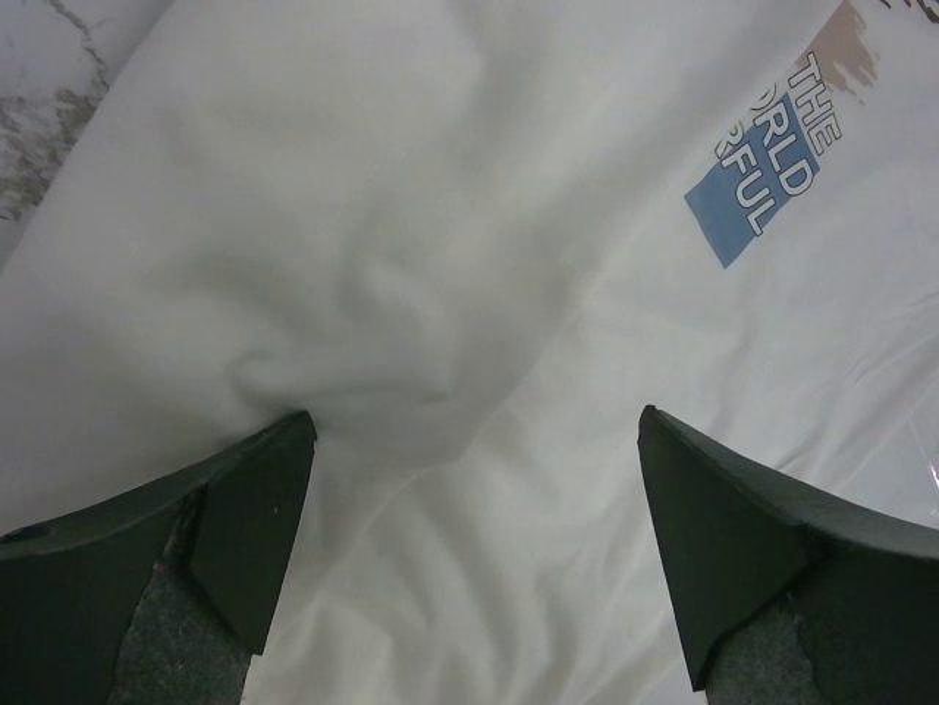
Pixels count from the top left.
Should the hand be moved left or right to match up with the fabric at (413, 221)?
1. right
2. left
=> 2. left
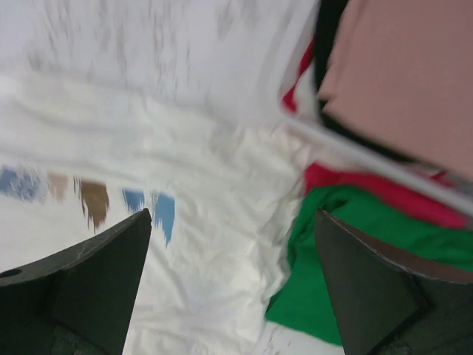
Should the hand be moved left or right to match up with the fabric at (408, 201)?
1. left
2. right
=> 2. right
